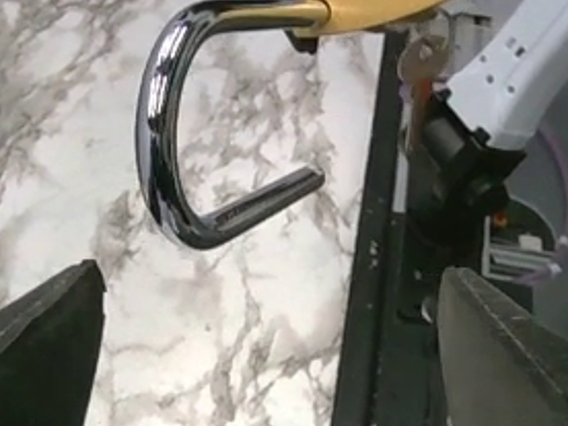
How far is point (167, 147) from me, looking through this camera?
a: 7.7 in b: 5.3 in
b
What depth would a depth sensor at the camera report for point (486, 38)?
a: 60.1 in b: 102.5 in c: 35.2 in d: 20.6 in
c
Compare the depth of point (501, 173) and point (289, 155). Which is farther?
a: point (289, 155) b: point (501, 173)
a
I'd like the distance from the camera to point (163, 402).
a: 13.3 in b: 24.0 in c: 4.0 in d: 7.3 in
b
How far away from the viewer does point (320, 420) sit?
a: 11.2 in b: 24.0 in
b
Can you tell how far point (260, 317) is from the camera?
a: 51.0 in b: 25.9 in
b
